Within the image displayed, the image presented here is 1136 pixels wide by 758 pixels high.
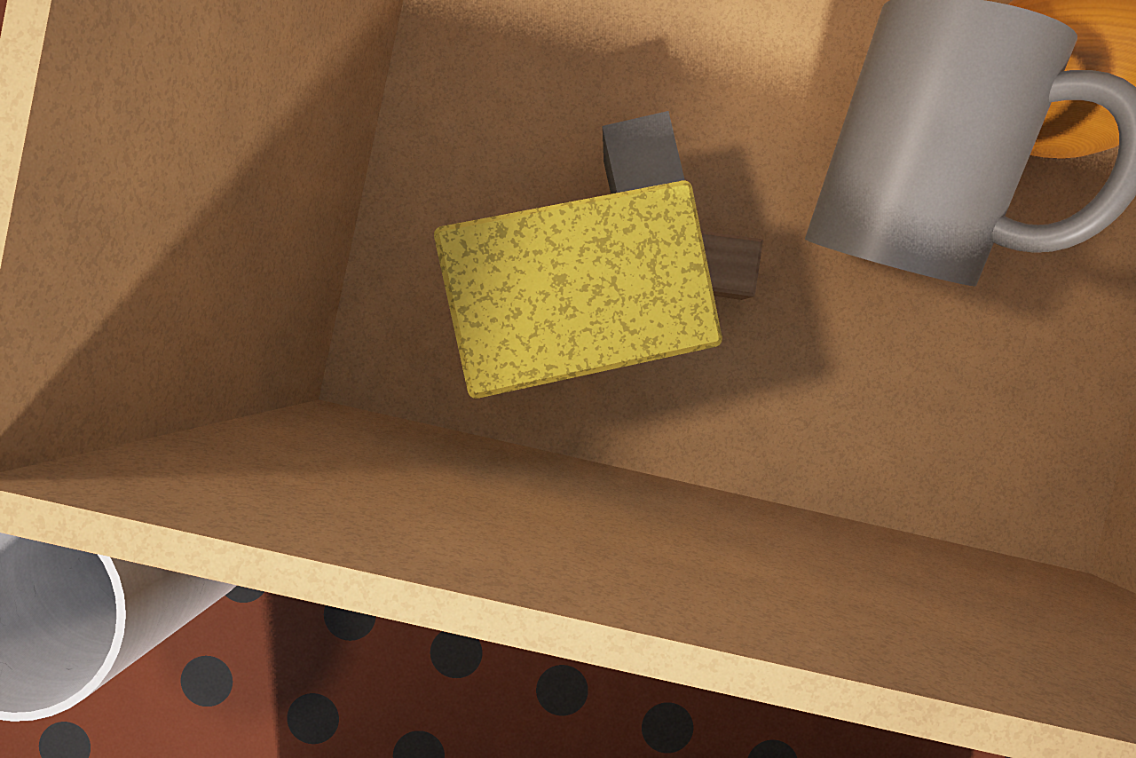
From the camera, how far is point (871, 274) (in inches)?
14.35

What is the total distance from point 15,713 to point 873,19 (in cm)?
44.8

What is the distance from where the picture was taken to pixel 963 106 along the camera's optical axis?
0.861 ft

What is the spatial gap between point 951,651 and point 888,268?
22.1cm

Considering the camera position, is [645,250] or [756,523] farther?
[756,523]

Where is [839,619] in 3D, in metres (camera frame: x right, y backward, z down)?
(0.069, -0.194, 0.061)

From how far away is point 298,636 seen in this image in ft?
1.233

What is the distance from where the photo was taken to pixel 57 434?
17.7 cm

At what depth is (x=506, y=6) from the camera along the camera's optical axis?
358 millimetres

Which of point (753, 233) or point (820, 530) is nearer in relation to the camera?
point (820, 530)

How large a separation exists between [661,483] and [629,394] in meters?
0.046

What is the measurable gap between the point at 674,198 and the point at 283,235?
0.144m

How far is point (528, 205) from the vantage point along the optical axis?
363mm

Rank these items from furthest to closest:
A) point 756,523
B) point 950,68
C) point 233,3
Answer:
point 756,523 > point 950,68 > point 233,3

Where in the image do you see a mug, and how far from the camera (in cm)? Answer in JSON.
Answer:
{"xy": [959, 138], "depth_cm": 26.5}

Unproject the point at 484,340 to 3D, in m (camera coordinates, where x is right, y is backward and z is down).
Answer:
(-0.029, -0.268, -0.014)

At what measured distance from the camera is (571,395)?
0.367 meters

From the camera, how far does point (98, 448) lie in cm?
19.5
